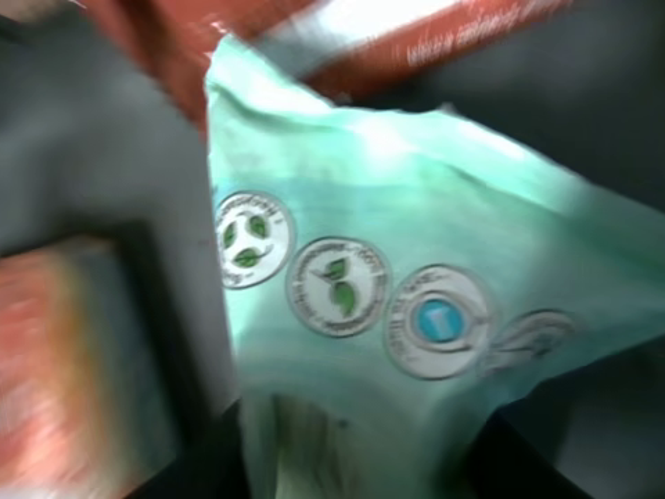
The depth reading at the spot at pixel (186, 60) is 0.086m.
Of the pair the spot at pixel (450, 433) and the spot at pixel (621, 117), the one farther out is the spot at pixel (621, 117).
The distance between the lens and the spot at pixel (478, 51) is 0.099m.
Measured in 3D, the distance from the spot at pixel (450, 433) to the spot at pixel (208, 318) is 0.070m.
